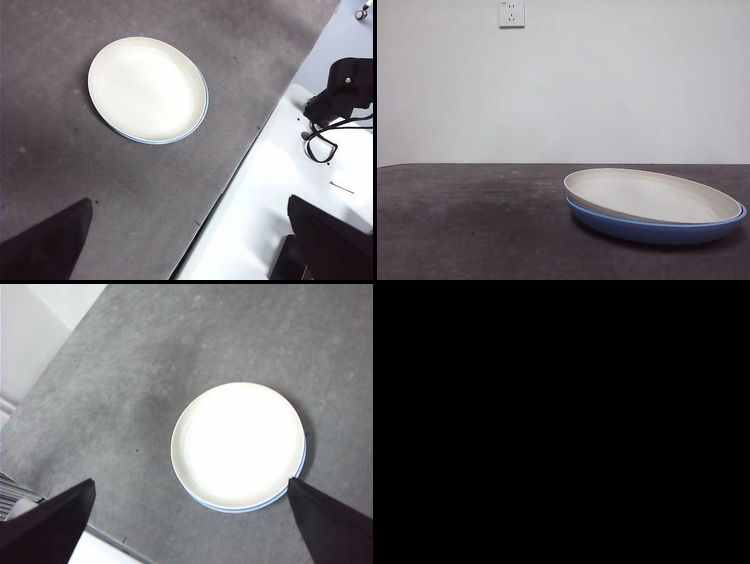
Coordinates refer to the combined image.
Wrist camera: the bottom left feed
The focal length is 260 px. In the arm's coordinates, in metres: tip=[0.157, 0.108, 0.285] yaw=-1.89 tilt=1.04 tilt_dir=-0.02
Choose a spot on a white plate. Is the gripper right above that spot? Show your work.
White plate: at (235, 440)
Going straight down, the gripper lands at: (289, 559)
Error right in the image ≈ -0.048 m
Error up in the image ≈ 0.173 m
Image right, in the arm's axes = (cos(yaw), sin(yaw)) = (cos(-1.89), sin(-1.89)) = (-0.314, -0.949)
Image up, in the arm's axes = (-sin(yaw), cos(yaw)) = (0.949, -0.314)
Move = error right × image right + error up × image up = -0.048 × (-0.314, -0.949) + 0.173 × (0.949, -0.314) = (0.179, -0.009) m
New position = tip + move = (0.157, 0.108) + (0.179, -0.009) = (0.336, 0.099) m
Length of the move = √(0.179² + (-0.009)²) = 0.179 m
Lined up (within 0.02 m)? 0.179 ≥ 0.02, so no
